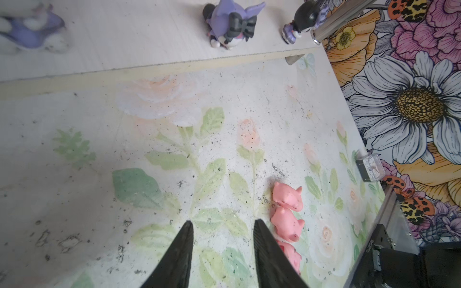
**How much does the pink pig @ (287, 196) measure along its longest side?**
4.1 cm

**How distant is the pink pig @ (287, 196) from the black-purple figurine @ (309, 16)?**
22.7 cm

**Report the depth value at the black-purple figurine @ (309, 16).**
21.4 cm

